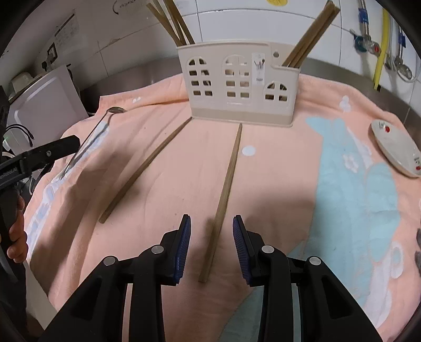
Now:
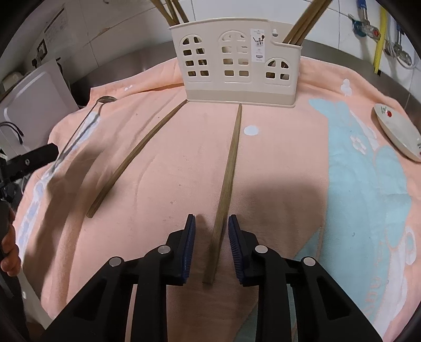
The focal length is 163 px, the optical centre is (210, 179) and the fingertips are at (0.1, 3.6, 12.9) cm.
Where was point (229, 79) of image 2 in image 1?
[230, 100]
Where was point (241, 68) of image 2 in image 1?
[243, 90]
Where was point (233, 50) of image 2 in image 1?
[235, 73]
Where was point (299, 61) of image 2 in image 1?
[298, 81]
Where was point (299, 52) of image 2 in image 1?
[297, 75]
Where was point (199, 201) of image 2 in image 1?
[198, 214]
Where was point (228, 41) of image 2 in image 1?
[231, 64]
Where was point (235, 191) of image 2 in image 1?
[229, 208]
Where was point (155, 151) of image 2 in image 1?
[161, 168]
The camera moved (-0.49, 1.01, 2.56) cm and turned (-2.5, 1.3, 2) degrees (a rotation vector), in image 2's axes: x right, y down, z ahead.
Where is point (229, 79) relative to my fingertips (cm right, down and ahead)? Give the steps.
Same point in image 1: (230, 100)
Lens distortion: too large to triangulate
Estimated depth ≈ 21.1 cm
Right of the camera ≈ 2.9 cm
Down from the camera ≈ -15.0 cm
From the fingertips = (right, down, depth) − fingertips = (2.9, -15.0, 21.1) − (0.1, 3.6, 12.9) = (2.8, -18.6, 8.2) cm
Is that point where the fingertips would close? no
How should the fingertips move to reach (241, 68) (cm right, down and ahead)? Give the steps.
Same point in image 1: (243, 90)
Lens distortion: too large to triangulate
Estimated depth ≈ 19.0 cm
Right of the camera ≈ 4.6 cm
Down from the camera ≈ -15.8 cm
From the fingertips = (right, down, depth) − fingertips = (4.6, -15.8, 19.0) − (0.1, 3.6, 12.9) = (4.5, -19.4, 6.1) cm
Is that point where the fingertips would close? no
